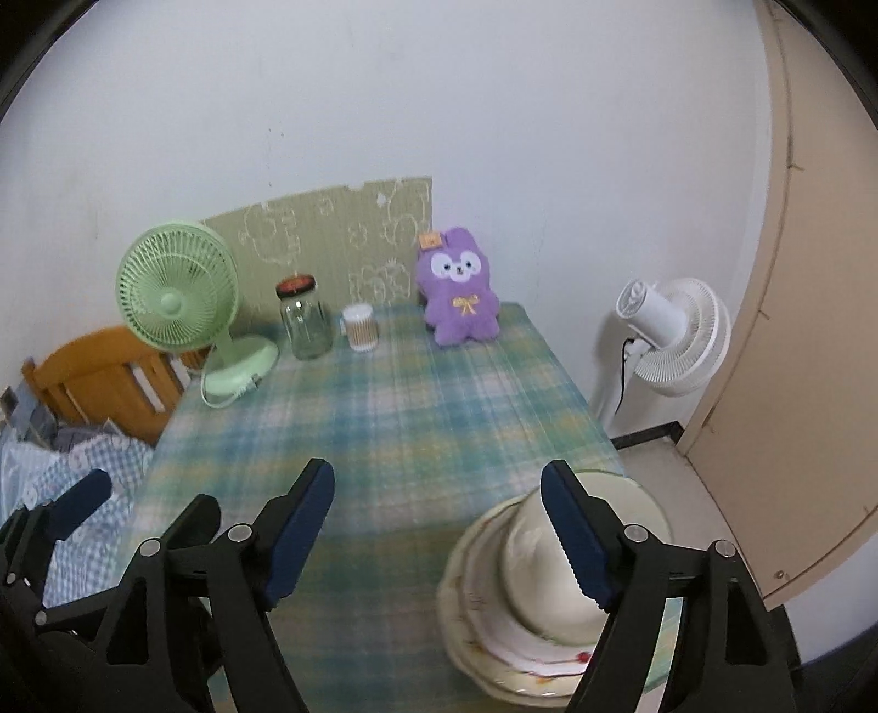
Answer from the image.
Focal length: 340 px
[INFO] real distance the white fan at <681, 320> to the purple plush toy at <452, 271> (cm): 50.2
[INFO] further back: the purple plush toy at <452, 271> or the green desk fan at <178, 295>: purple plush toy
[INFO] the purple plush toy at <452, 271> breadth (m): 0.119
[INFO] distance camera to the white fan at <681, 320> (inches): 23.0
